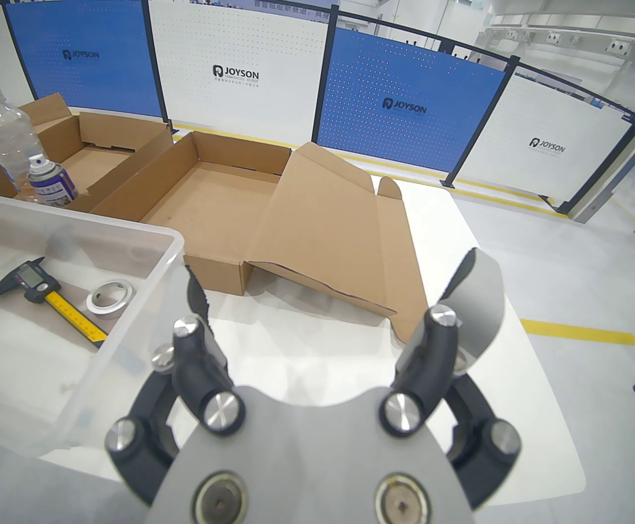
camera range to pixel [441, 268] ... 41 centimeters
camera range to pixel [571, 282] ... 163 centimeters
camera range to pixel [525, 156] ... 221 centimeters
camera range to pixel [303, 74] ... 197 centimeters
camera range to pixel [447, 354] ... 7 centimeters
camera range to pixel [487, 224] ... 198 centimeters
